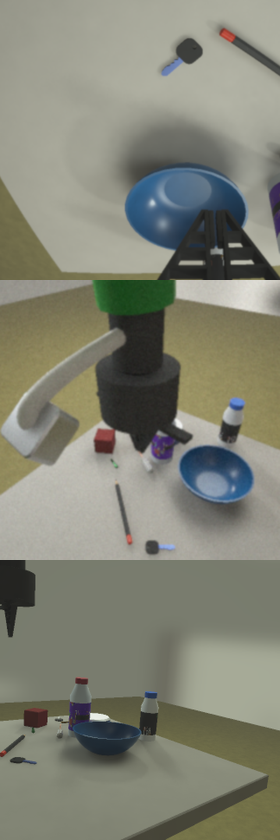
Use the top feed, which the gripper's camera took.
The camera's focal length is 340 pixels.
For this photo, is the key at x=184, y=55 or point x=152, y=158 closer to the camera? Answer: I'd say the key at x=184, y=55.
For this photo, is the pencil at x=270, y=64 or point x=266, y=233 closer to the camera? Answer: I'd say the pencil at x=270, y=64.
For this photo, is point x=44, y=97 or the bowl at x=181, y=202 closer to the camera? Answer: I'd say point x=44, y=97.
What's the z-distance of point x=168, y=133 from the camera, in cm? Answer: It's roughly 37.2 centimetres from the lens.
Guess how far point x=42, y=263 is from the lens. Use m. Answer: It's 2.126 metres away.
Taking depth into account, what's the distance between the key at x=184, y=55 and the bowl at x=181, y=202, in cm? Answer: About 19.8 centimetres.
